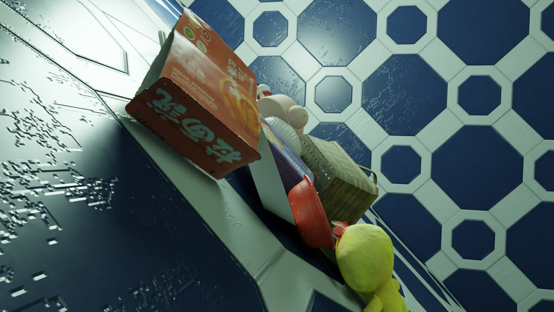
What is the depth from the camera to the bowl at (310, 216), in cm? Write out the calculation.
Edges: (304, 175), (331, 249)
Physical size parallel to the image plane: about 13.0 cm
Size in the image = sqrt((331 - 304)^2 + (249 - 175)^2) = 79 px
Focal length: about 400 px
Distance from the camera = focal length * physical size / size in the image = 400 * 13.0 / 79 = 65.8 cm
